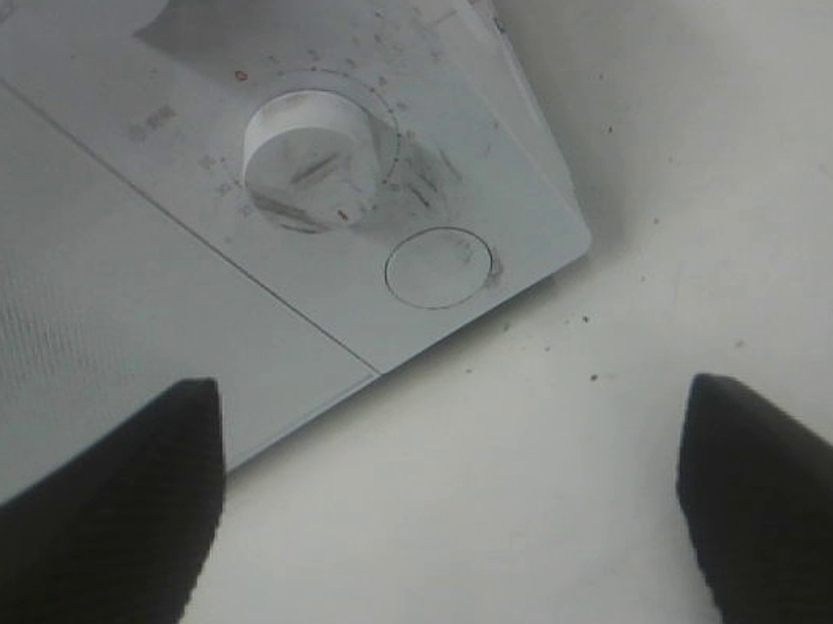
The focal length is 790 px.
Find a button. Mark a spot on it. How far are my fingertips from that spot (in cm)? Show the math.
Where the fingertips would meet: at (450, 433), depth ≈ 12.0 cm
Button: at (440, 268), depth ≈ 25.9 cm
Forward = object depth − fingertip depth = 25.9 − 12.0 = 13.9 cm
Right of the fingertips ≈ -0.3 cm
Down from the fingertips ≈ -1.8 cm
Total distance = √(forward² + right² + down²) = √(13.9² + (-0.3)² + (-1.8)²) = 14.0 cm
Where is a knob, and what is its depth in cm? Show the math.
Location: (311, 161)
Opposite edges: (312, 90), (312, 227)
Size in pixels = 227 − 90 = 137 px
Physical size ≈ 3.8 cm
Depth = focal length × physical size / size in pixels = 790 × 3.8 / 137 = 21.9 cm
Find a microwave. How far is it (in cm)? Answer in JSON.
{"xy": [87, 308], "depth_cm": 24.7}
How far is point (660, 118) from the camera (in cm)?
31.4
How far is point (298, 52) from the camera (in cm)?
20.4
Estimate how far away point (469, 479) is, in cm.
25.9
